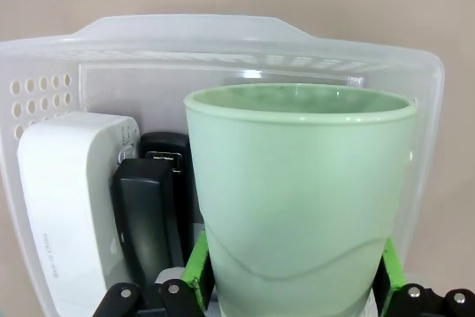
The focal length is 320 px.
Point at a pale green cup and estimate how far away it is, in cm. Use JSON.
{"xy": [302, 164], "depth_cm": 7.4}
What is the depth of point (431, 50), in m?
0.191
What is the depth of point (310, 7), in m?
0.183
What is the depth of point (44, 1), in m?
0.174
